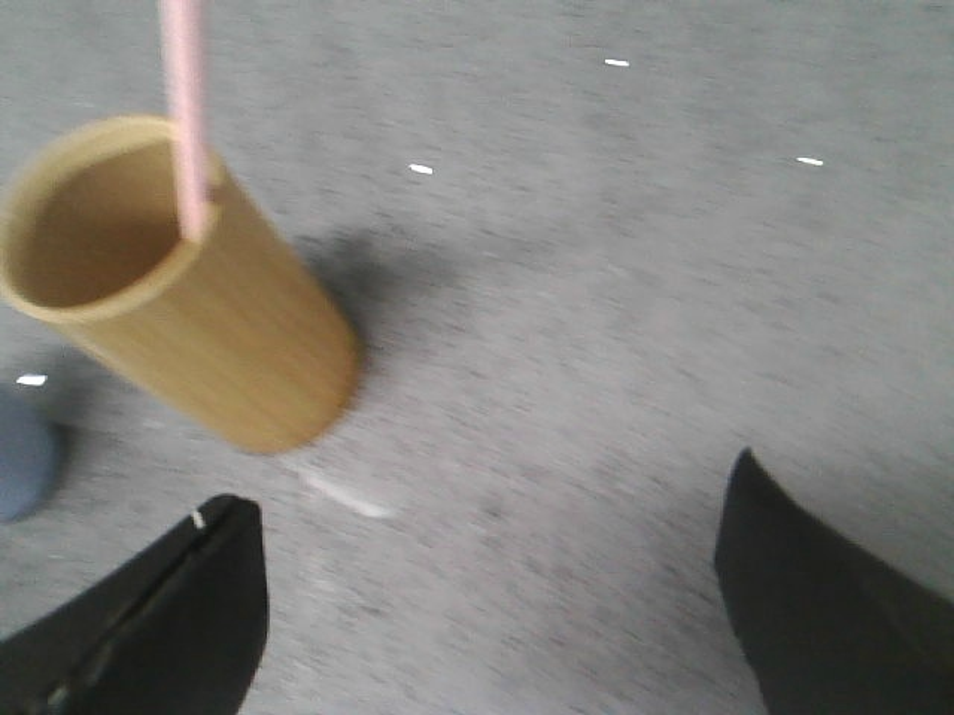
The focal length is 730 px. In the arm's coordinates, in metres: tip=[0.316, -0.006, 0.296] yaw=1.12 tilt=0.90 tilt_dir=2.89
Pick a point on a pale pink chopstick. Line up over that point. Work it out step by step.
Pale pink chopstick: pixel (184, 55)
Where the gripper would land: (613, 662)
Offset right in the picture ~ -0.077 m
Offset up in the picture ~ 0.128 m
Picture right, in the arm's axes = (cos(yaw), sin(yaw)) = (cos(1.12), sin(1.12)) = (0.436, 0.900)
Picture up, in the arm's axes = (-sin(yaw), cos(yaw)) = (-0.900, 0.436)
Move = offset right * picture right + offset up * picture up = -0.077 * (0.436, 0.900) + 0.128 * (-0.900, 0.436) = (-0.149, -0.013) m
Target = tip + move = (0.316, -0.006) + (-0.149, -0.013) = (0.167, -0.019) m
Distance to move = sqrt((-0.149)**2 + (-0.013)**2) = 0.150 m
Lined up already (within 0.02 m)? 0.150 >= 0.02, so no
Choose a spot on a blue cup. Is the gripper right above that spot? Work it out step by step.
Blue cup: pixel (27, 438)
Where the gripper would land: (613, 662)
Offset right in the picture ~ -0.251 m
Offset up in the picture ~ 0.101 m
Picture right, in the arm's axes = (cos(yaw), sin(yaw)) = (cos(1.12), sin(1.12)) = (0.436, 0.900)
Picture up, in the arm's axes = (-sin(yaw), cos(yaw)) = (-0.900, 0.436)
Move = offset right * picture right + offset up * picture up = -0.251 * (0.436, 0.900) + 0.101 * (-0.900, 0.436) = (-0.200, -0.182) m
Target = tip + move = (0.316, -0.006) + (-0.200, -0.182) = (0.116, -0.188) m
Distance to move = sqrt((-0.200)**2 + (-0.182)**2) = 0.270 m
Lined up (within 0.02 m)? 0.270 >= 0.02, so no
